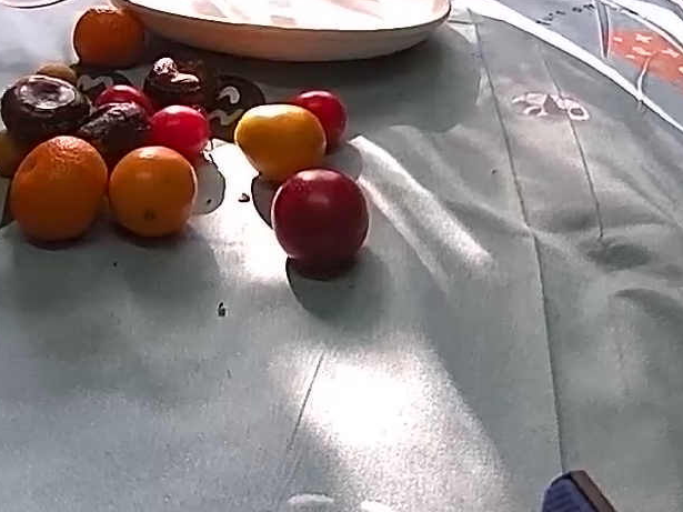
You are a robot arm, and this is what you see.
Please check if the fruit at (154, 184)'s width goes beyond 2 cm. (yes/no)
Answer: yes
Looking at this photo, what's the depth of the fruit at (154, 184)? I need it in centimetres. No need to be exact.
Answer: about 27 cm
